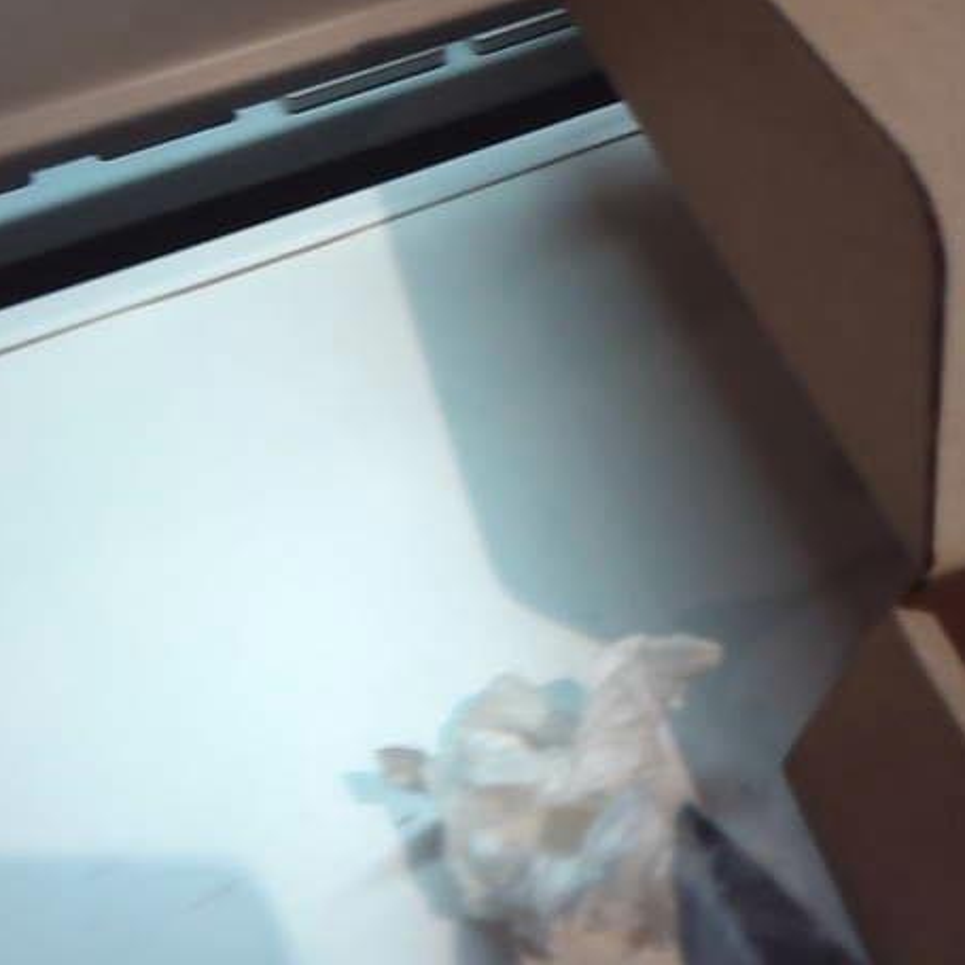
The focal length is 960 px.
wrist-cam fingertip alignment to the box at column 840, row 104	2.3 inches to the right, 2.4 inches up.
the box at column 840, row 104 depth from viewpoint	4.3 inches.
